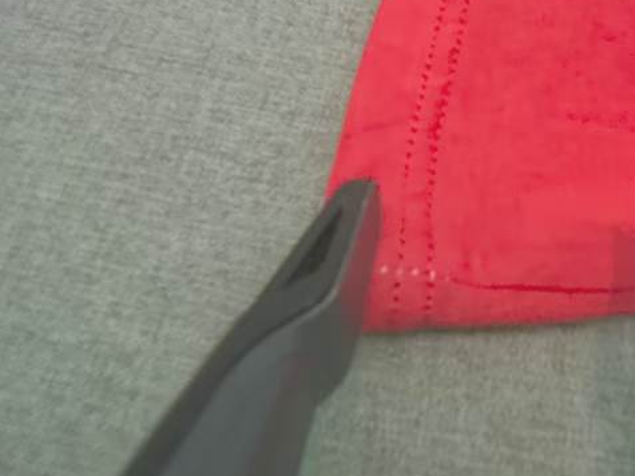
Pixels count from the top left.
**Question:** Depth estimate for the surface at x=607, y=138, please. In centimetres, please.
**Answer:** 11.7 centimetres

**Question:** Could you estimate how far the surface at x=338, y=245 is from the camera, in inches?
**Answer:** 3.6 inches

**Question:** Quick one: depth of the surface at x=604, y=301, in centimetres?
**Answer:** 10.5 centimetres

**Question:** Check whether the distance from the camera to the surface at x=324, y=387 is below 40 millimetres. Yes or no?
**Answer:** no

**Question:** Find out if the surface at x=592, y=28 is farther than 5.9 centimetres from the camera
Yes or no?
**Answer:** yes

